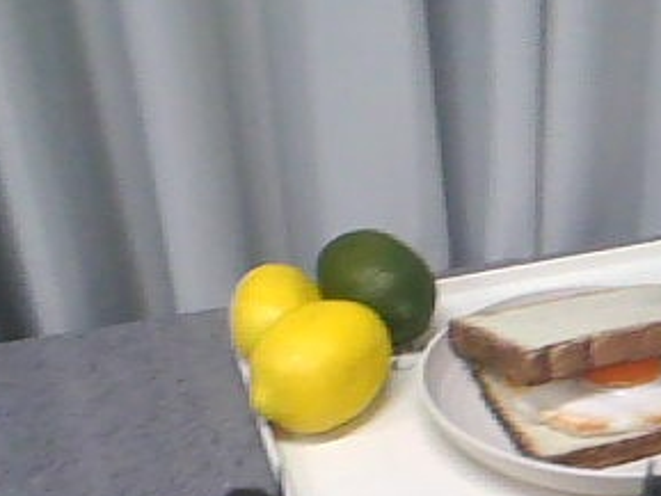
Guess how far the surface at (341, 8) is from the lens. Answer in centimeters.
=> About 69.7cm.
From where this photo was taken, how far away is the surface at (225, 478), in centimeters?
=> It's 56.8cm away.
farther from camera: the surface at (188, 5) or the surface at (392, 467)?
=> The surface at (188, 5) is the more distant one.
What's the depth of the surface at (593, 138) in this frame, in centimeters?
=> 77.0cm.
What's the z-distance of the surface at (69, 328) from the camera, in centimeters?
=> Somewhere near 75.6cm.
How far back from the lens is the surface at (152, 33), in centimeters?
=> It's 67.7cm away.
